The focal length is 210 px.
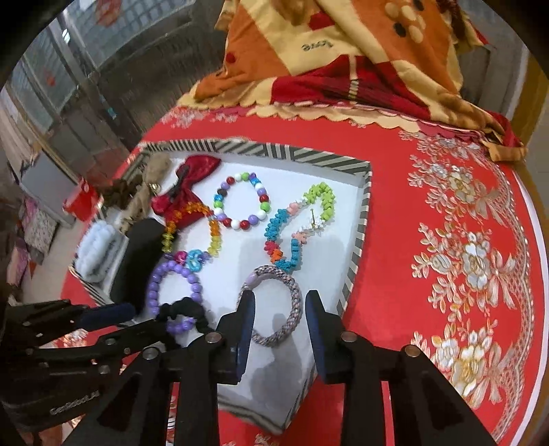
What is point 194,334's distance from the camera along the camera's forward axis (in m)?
0.166

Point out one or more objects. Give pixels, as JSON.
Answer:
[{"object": "grey woven bracelet", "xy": [275, 305]}, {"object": "folded blanket", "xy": [343, 51]}]

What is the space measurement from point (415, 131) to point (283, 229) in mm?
262

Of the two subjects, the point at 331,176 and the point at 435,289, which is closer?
the point at 435,289

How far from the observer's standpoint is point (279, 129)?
0.273m

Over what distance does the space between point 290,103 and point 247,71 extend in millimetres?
135

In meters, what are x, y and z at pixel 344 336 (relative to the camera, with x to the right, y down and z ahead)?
(0.028, 0.038, 0.078)

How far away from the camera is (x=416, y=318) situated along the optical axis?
0.470ft

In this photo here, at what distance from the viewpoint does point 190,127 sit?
0.331 meters

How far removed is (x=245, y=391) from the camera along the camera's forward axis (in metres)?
0.139

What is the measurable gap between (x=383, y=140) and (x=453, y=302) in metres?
0.218

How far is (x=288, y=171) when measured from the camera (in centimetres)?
22.6

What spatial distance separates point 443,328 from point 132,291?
29.5 centimetres

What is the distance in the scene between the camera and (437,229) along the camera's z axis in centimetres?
17.2

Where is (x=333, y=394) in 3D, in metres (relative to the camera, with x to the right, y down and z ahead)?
(0.044, 0.118, 0.131)

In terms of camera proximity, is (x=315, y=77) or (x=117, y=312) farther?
(x=315, y=77)

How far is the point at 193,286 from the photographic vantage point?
17.8 centimetres

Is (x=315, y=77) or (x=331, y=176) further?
(x=315, y=77)
